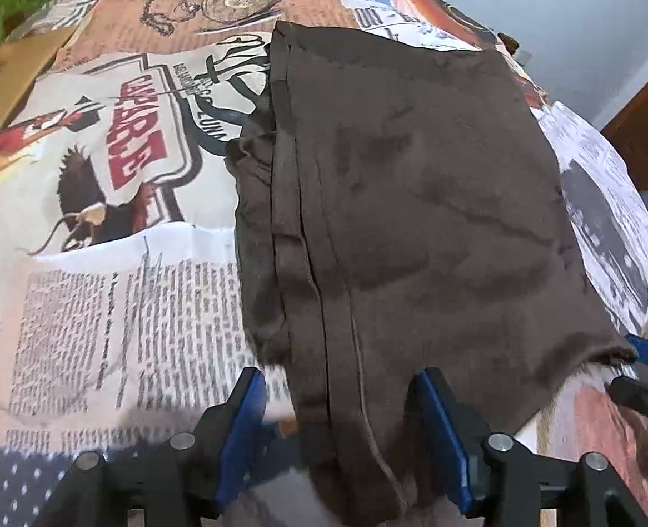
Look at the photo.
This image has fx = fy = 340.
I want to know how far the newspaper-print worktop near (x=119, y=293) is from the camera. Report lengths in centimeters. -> About 14.0 cm from the camera.
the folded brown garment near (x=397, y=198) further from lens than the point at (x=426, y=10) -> no
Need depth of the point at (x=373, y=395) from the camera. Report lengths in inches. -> 4.4 in, roughly.
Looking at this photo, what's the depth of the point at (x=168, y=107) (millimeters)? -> Around 196 mm.
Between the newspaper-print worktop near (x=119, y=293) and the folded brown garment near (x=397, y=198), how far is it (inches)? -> Estimated: 5.7 in.
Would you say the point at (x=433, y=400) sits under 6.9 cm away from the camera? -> no
